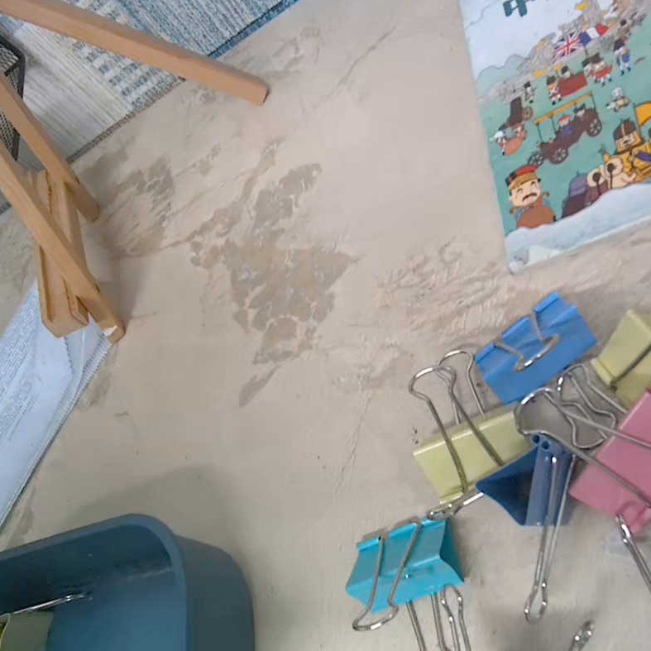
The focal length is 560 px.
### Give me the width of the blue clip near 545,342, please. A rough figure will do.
Somewhere near 0.03 metres.

